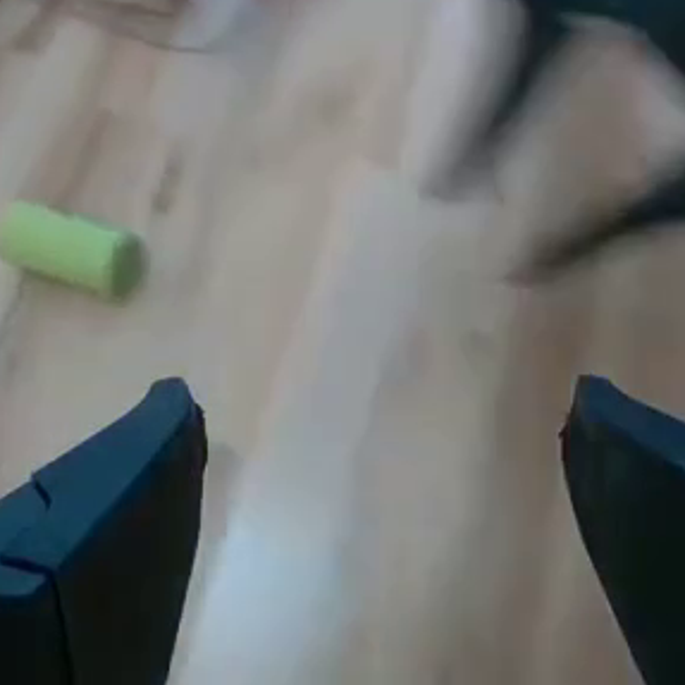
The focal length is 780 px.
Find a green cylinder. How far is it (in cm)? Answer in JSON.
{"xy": [56, 244], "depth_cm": 35.3}
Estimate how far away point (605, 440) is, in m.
0.09
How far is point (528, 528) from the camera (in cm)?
30.0
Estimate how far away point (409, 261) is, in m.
0.35
